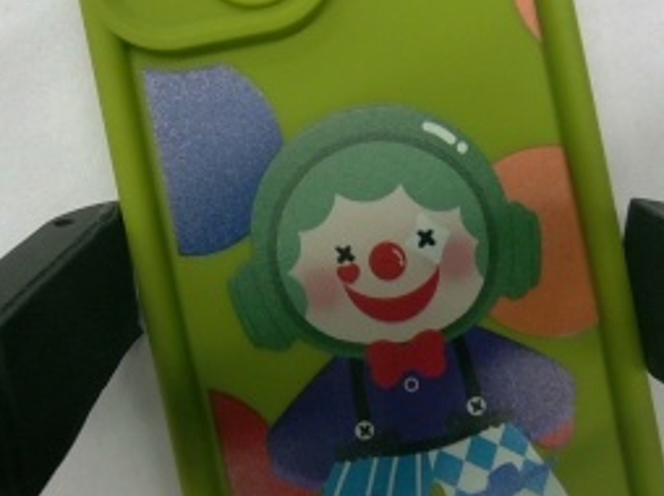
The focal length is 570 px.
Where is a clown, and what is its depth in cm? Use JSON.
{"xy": [396, 244], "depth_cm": 9.2}
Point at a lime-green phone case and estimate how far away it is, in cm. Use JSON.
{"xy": [330, 16], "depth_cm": 9.2}
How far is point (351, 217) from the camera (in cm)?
9.1
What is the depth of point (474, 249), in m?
0.092
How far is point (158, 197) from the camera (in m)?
0.091
